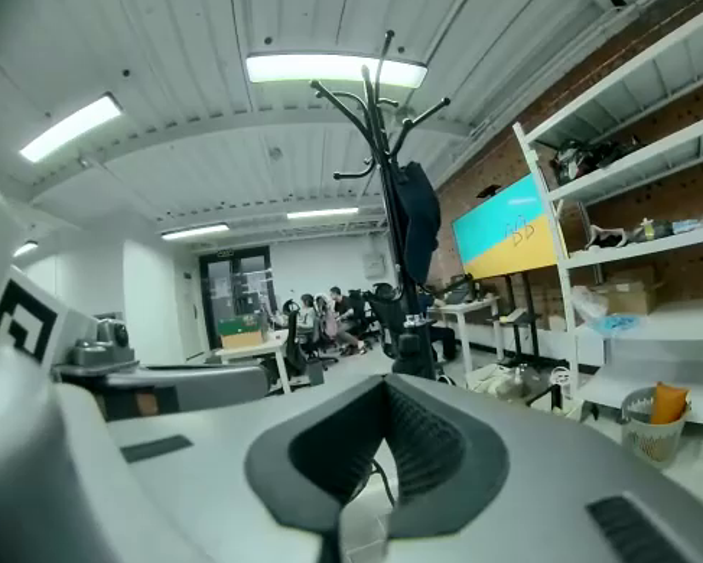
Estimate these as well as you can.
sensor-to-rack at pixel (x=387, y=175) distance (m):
0.46
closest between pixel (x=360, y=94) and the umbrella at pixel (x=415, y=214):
umbrella at pixel (x=415, y=214)
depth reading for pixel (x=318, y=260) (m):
4.70
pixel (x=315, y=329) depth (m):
3.33
